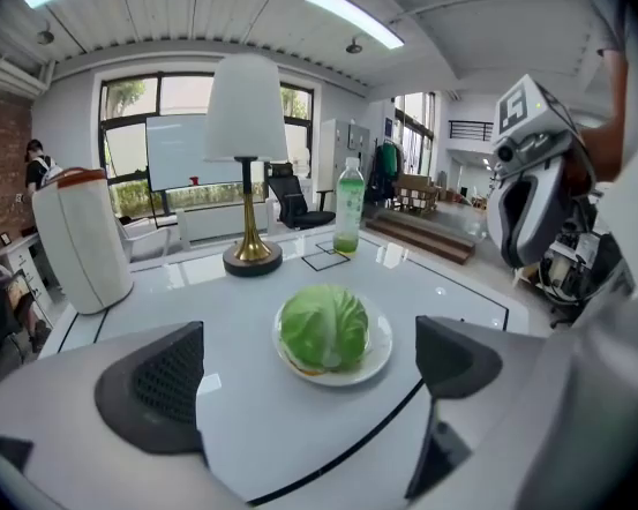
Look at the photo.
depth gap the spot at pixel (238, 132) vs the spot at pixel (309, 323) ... 3.8 cm.
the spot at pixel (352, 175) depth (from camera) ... 34.9 cm.
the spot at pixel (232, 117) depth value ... 18.4 cm.
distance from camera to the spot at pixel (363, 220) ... 364.4 cm.
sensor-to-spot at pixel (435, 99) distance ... 459.5 cm.
